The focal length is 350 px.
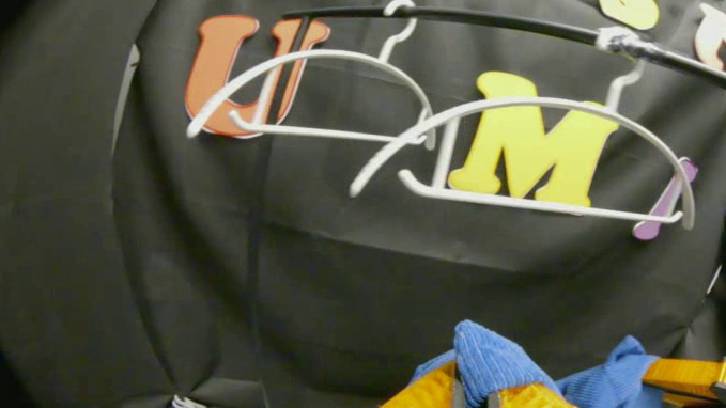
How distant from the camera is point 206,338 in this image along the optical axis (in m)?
0.863

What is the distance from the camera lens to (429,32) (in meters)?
0.586

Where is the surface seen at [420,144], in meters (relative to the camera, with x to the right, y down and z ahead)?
(0.105, -0.127, 0.627)

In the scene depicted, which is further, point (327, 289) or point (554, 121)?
point (327, 289)

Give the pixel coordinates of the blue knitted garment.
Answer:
(492, 361)

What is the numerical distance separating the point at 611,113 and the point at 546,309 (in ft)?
2.242

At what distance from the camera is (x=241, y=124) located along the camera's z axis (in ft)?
0.816

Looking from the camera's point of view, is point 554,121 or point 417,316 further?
point 417,316

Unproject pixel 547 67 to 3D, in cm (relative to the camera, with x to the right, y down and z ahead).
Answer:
(34.7, -32.1, 56.2)

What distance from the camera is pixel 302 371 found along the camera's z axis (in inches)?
34.58

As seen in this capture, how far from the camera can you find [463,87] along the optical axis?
59.5 centimetres

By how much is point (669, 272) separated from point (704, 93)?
0.549m

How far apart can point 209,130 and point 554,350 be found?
1038mm

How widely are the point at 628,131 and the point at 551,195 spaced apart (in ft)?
0.817

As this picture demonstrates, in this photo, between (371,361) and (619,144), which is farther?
(371,361)

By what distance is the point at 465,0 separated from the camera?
0.561 meters

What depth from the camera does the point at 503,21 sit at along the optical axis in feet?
0.824

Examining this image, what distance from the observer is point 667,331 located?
61.1 cm
